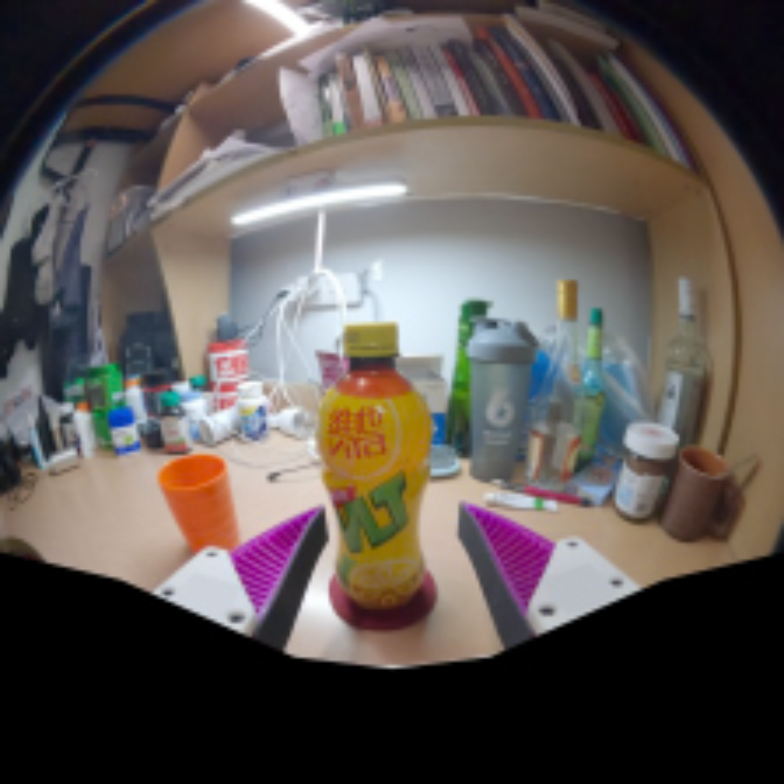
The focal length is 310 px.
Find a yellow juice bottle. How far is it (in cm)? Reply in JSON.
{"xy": [376, 474], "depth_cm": 14.4}
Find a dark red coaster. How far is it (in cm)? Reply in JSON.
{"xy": [386, 617], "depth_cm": 18.6}
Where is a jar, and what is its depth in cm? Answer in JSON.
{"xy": [645, 467], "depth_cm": 24.6}
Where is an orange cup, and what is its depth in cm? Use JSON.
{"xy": [201, 498], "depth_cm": 20.9}
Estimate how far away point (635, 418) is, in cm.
35.9
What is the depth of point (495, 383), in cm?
36.8
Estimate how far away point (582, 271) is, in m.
0.55
